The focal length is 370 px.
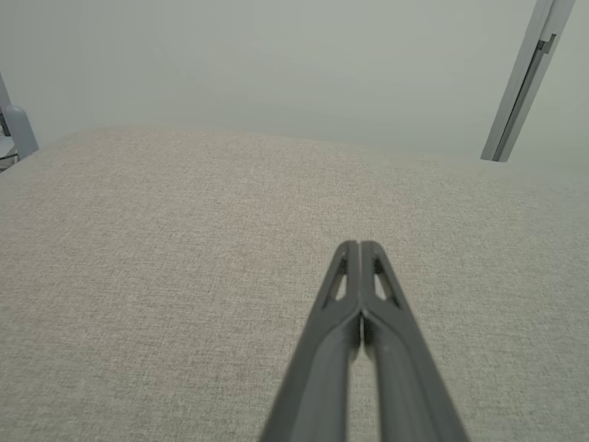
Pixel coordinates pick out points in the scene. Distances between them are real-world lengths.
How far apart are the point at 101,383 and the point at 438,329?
189 mm

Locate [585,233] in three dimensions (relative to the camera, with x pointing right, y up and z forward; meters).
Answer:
(0.278, -0.011, 0.303)

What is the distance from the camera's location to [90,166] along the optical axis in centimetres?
39.6

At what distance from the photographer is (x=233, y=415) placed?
189 millimetres

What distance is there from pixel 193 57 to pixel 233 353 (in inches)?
25.37

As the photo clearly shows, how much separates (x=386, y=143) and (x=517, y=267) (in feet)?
1.734

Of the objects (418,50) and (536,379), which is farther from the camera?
(418,50)

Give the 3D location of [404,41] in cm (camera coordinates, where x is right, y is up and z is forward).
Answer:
(19.7, 32.8, 64.0)

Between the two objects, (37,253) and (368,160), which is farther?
(368,160)

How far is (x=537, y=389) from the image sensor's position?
0.188 m

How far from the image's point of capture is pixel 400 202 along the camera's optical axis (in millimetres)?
338

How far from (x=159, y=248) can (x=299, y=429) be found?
0.247 meters

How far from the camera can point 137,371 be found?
209mm

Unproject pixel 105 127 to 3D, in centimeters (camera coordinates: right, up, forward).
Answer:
(-23.0, 11.7, 50.3)

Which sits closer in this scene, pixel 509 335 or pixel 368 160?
pixel 509 335

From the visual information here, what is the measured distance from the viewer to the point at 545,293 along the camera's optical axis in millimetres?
242

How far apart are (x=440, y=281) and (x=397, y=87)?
539 mm

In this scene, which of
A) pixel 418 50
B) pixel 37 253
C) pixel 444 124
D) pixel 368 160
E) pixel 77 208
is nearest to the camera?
pixel 37 253

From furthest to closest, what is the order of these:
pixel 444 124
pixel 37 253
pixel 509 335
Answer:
pixel 444 124 > pixel 37 253 > pixel 509 335

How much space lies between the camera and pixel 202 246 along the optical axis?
0.286 meters

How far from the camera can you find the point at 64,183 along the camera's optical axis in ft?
1.208

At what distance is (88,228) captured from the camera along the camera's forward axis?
309 mm

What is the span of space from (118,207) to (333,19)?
50.9 cm
